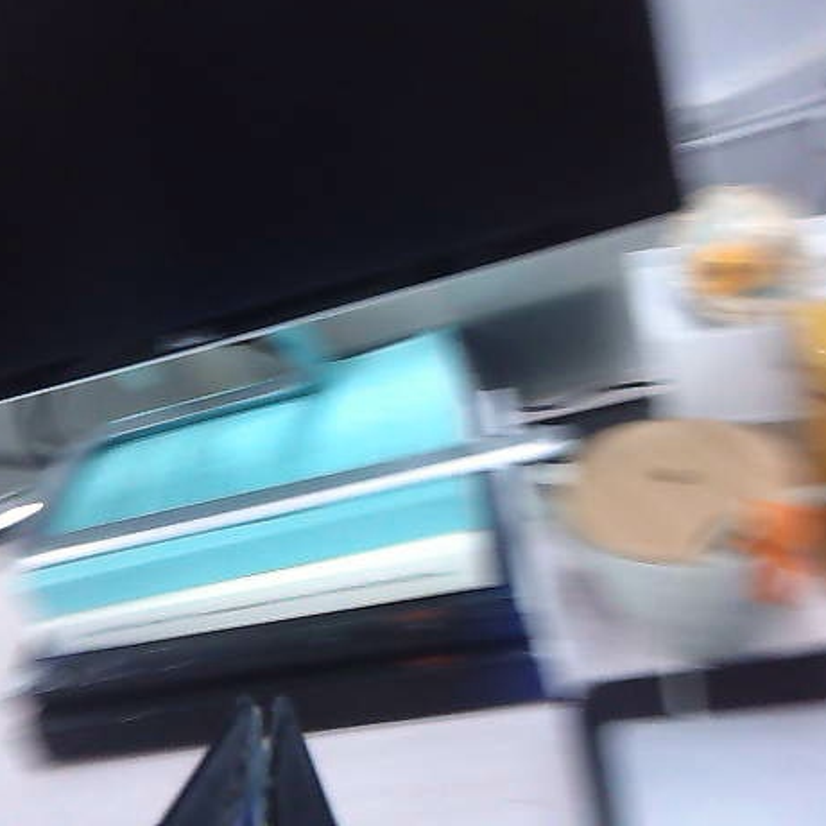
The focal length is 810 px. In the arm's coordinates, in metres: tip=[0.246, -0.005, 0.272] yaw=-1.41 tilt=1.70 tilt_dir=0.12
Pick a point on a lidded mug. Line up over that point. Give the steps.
Lidded mug: at (669, 506)
Going straight down, the gripper lands: below the image
Error right in the image ≈ 0.105 m
Error up in the image ≈ 0.246 m
Image right, in the arm's axes = (cos(yaw), sin(yaw)) = (cos(-1.41), sin(-1.41)) = (0.160, -0.987)
Image up, in the arm's axes = (-sin(yaw), cos(yaw)) = (0.987, 0.160)
Move = error right × image right + error up × image up = 0.105 × (0.160, -0.987) + 0.246 × (0.987, 0.160) = (0.260, -0.064) m
Target = tip + move = (0.246, -0.005) + (0.260, -0.064) = (0.506, -0.069) m
Distance to move = √(0.260² + (-0.064)²) = 0.268 m
Lined up already (within 0.02 m)? 0.268 ≥ 0.02, so no
